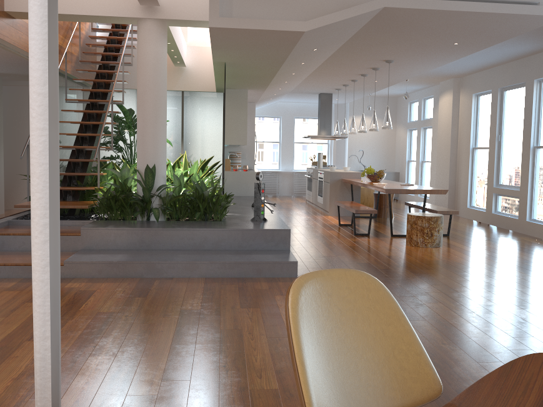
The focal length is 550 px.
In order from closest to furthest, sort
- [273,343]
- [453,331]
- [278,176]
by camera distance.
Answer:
1. [273,343]
2. [453,331]
3. [278,176]

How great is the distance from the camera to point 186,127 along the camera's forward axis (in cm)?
1044

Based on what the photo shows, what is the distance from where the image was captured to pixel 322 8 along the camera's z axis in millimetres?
5172

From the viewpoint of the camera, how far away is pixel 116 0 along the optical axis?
234 inches

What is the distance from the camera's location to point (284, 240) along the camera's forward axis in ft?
18.8

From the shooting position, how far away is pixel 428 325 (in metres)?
3.76

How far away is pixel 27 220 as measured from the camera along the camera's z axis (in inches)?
238

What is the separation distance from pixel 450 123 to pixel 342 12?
6.53 m

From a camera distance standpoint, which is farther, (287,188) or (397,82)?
(287,188)

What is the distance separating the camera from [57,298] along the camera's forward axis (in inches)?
90.3

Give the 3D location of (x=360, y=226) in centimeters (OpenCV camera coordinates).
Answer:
(144, 38, 888)

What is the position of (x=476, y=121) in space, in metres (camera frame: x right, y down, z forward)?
(3.83, -1.54, 10.25)

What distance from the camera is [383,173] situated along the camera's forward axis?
941 centimetres

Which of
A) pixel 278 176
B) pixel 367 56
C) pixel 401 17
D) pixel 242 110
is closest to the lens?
pixel 401 17

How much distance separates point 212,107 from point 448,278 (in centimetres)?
644

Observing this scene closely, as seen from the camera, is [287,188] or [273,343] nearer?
[273,343]

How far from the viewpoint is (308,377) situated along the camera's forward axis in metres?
1.67

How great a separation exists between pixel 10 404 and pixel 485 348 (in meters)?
2.58

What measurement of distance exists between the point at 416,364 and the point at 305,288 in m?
0.46

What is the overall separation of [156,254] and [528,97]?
20.3ft

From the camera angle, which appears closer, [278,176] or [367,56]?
[367,56]

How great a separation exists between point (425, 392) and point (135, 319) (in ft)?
7.91

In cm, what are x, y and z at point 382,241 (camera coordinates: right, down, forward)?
(148, 51, 737)
